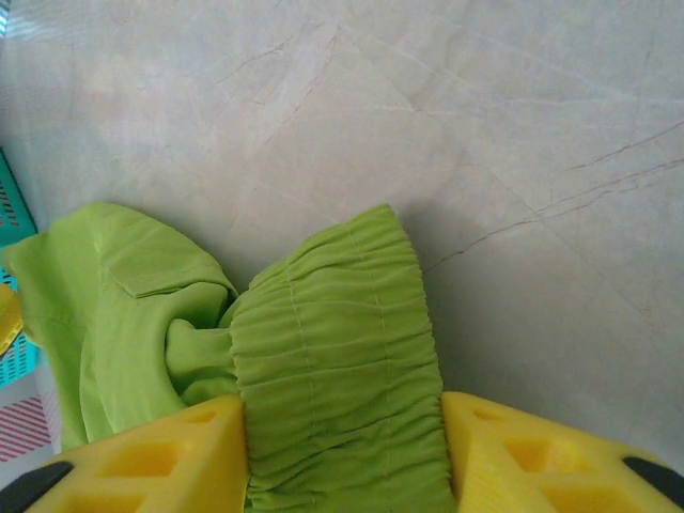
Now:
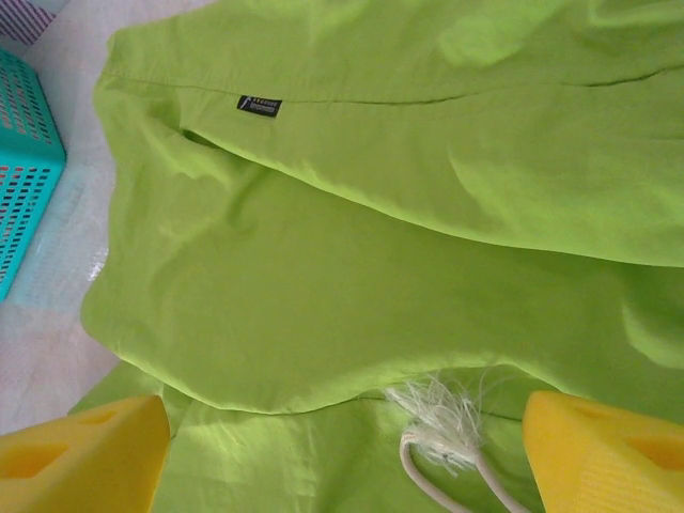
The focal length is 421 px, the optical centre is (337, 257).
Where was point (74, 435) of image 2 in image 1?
on the gripper
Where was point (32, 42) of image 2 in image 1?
out of view
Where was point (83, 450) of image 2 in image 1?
on the gripper
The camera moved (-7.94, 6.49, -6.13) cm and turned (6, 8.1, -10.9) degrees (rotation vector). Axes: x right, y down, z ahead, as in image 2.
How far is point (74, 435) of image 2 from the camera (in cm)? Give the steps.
Match in image 1: it moves with the camera, so can't triangulate
Depth by eye: about 7.2 cm
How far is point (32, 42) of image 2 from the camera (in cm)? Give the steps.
Match in image 1: out of view, so can't triangulate
Depth by eye: about 55.3 cm
